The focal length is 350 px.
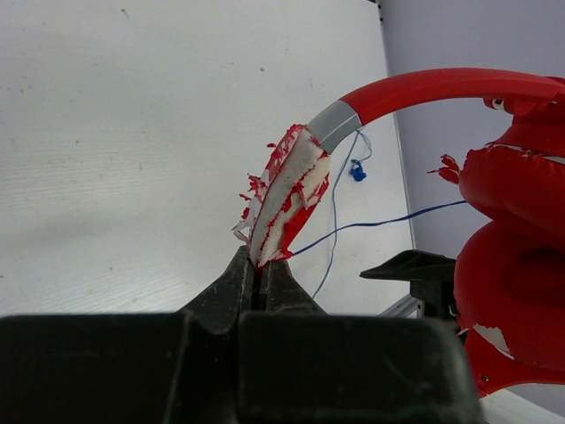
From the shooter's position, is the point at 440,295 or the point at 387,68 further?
the point at 387,68

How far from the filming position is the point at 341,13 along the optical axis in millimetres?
686

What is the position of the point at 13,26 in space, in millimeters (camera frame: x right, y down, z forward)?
(-255, -176, 326)

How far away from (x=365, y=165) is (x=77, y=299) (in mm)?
560

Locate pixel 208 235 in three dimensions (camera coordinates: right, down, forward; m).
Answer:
(-0.098, 0.031, 0.462)

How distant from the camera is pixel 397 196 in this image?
0.803m

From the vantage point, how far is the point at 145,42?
1.356ft

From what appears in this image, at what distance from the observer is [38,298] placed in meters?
0.330

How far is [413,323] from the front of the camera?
34 mm

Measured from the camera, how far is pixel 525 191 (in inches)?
4.98

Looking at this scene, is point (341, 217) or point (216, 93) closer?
point (216, 93)

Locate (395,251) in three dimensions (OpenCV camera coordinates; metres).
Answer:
(0.253, 0.089, 0.785)

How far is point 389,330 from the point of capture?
0.110 ft

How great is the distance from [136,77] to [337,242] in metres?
0.422

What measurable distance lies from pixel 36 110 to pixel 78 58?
0.074m

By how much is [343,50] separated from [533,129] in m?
0.623

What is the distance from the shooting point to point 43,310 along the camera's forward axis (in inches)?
13.05

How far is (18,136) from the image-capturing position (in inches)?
12.77

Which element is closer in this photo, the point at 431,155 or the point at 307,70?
the point at 307,70

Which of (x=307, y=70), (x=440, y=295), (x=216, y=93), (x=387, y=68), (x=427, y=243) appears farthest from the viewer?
(x=427, y=243)

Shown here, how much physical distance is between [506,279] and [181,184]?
1.199 feet

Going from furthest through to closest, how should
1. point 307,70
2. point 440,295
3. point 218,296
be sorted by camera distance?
point 307,70, point 440,295, point 218,296

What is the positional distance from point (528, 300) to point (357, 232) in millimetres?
535
